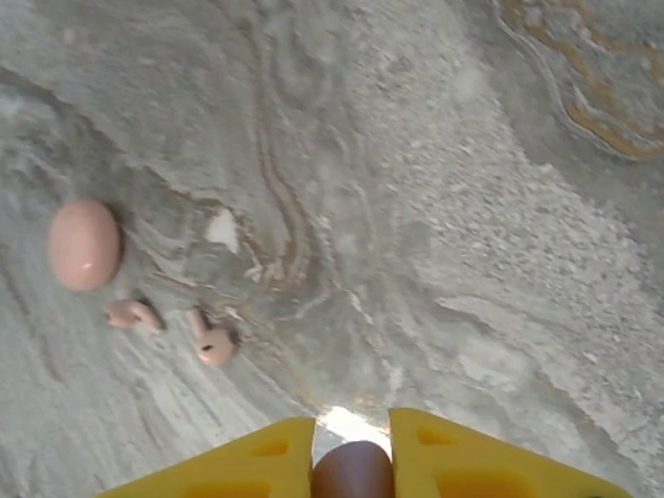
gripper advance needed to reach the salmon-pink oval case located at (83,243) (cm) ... 18
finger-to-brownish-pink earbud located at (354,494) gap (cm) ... 1
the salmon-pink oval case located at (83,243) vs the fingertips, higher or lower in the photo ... higher
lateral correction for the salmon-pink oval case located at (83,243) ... left
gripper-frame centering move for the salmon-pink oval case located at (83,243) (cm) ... left 13, down 6
